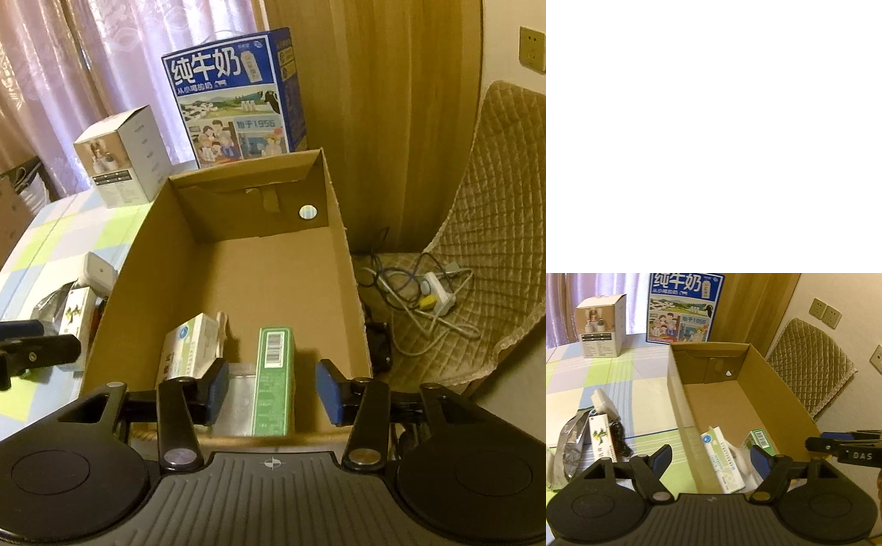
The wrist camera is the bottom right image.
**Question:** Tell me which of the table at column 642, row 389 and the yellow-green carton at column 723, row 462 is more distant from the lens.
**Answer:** The table.

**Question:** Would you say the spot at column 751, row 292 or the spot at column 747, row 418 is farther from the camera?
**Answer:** The spot at column 751, row 292.

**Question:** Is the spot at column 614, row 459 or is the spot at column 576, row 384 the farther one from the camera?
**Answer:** The spot at column 576, row 384.

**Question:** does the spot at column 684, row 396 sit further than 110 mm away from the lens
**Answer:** Yes.

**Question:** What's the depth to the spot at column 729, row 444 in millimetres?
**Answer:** 333 mm.

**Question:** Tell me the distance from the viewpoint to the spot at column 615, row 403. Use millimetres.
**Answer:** 362 mm.

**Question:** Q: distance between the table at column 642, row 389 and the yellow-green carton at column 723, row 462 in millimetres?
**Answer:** 279 mm.

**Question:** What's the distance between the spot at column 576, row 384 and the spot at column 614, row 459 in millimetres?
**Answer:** 288 mm.

